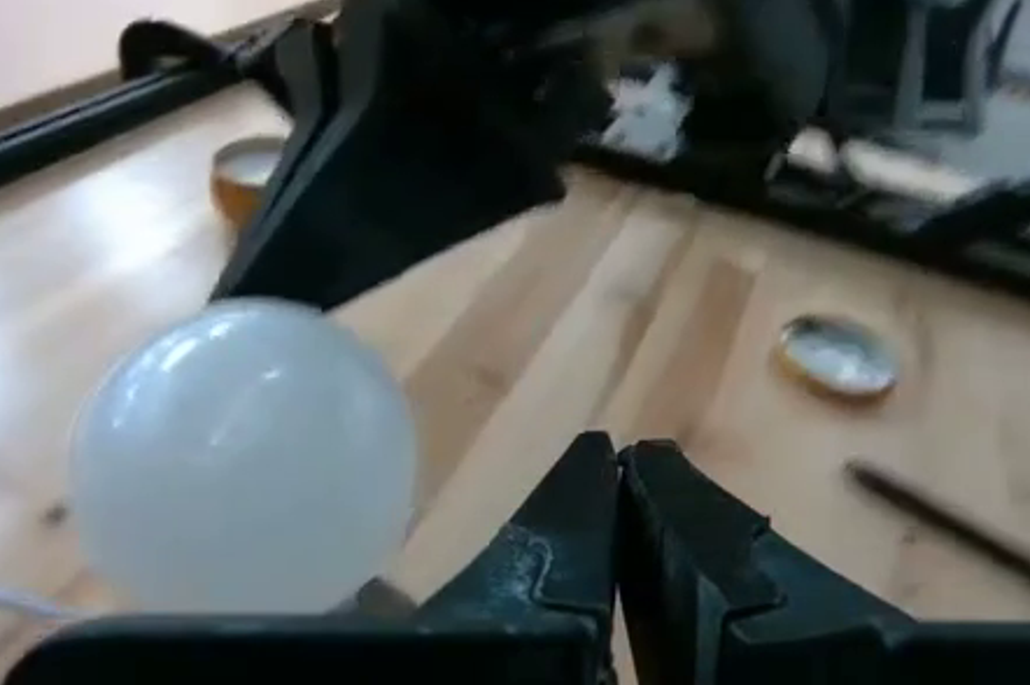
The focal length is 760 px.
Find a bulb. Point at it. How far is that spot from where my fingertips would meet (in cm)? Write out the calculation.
Where the fingertips would meet: at (620, 470), depth ≈ 11.0 cm
Bulb: at (243, 455), depth ≈ 11.2 cm
Forward = object depth - fingertip depth = 11.2 - 11.0 = 0.2 cm
Right of the fingertips ≈ -5.6 cm
Down from the fingertips ≈ -0.2 cm
Distance = √(forward² + right² + down²) = √(0.2² + (-5.6)² + (-0.2)²) = 5.6 cm
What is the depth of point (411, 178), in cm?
16.3
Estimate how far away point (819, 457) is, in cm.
33.3
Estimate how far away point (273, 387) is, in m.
0.117
